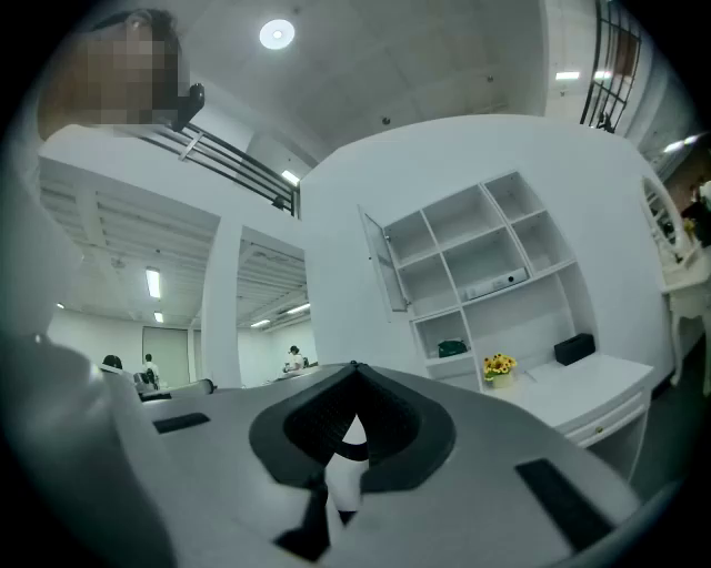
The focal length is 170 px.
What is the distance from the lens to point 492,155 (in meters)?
0.968

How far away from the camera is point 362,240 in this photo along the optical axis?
1.500 m

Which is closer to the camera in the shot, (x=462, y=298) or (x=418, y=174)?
(x=462, y=298)

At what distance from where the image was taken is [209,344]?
843mm

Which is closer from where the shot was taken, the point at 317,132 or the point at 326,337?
the point at 326,337

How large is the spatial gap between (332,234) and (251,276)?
6.168 ft

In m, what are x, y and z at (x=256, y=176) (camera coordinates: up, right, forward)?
(1.481, -1.398, 1.916)

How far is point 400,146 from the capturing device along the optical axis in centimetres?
147.0

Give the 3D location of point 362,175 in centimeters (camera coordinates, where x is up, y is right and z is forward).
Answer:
(117.7, 7.1, 166.5)

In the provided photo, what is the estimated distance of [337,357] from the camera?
1.426 m

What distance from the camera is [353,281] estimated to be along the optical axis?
1.472 meters

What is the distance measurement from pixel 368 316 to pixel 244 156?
2.539 meters

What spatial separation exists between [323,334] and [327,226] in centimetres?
114.3

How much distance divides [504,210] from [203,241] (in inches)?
118.16

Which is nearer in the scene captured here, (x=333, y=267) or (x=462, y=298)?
(x=462, y=298)

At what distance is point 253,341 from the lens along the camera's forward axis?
5.642m

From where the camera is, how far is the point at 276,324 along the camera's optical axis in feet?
17.956

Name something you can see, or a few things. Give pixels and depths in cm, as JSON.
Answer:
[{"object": "cabinet door", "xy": [382, 262], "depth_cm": 83.3}]
